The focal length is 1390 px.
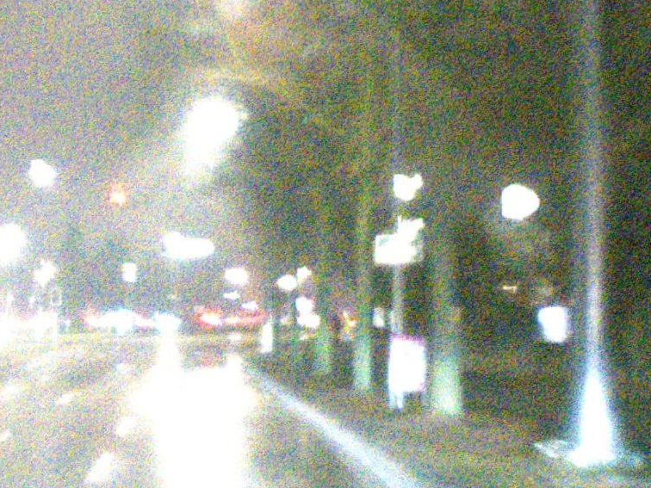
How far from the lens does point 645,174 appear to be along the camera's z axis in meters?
29.3

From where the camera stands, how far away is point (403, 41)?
63.1ft

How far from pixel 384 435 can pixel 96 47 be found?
246 inches

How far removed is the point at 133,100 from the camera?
36.1m

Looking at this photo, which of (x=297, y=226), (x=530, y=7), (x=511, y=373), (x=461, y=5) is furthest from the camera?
(x=297, y=226)

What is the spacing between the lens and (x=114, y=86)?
3617cm

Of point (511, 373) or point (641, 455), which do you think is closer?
point (641, 455)

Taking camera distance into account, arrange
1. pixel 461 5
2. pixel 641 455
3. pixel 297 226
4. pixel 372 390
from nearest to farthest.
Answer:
pixel 641 455
pixel 461 5
pixel 372 390
pixel 297 226

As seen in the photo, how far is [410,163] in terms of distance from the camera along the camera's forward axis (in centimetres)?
2364

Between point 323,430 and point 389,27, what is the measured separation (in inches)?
243

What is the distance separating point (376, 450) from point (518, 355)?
23012 mm

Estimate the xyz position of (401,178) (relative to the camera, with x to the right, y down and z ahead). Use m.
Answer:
(1.27, -1.04, 23.55)

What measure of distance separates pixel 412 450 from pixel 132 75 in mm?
24811

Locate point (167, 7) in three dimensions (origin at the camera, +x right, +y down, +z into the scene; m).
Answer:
(-1.46, -2.08, 12.91)

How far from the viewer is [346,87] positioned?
2947 centimetres

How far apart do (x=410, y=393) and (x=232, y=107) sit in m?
14.7

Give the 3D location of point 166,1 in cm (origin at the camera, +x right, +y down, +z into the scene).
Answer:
(-147, -214, 1293)

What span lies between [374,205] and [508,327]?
467 inches

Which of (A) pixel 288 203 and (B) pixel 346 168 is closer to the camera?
(B) pixel 346 168

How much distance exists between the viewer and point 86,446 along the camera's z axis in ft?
56.9

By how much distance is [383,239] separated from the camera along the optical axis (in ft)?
77.2

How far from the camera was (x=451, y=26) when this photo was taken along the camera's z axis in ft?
62.2

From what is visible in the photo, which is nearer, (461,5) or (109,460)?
(109,460)
